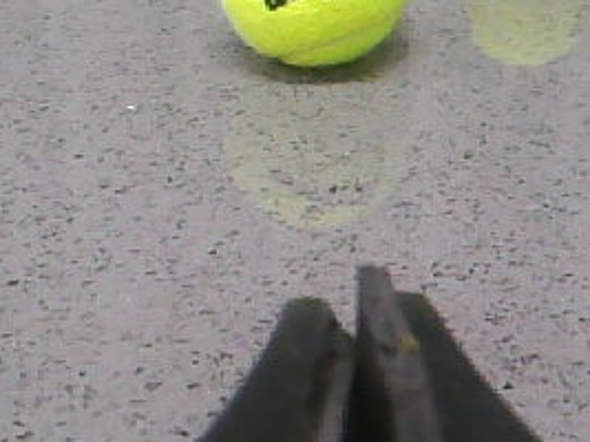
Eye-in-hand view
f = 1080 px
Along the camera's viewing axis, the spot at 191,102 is 362 mm out.
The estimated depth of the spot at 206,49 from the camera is 403 mm.
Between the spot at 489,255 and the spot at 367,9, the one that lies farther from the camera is the spot at 367,9.
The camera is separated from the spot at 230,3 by 361 mm.
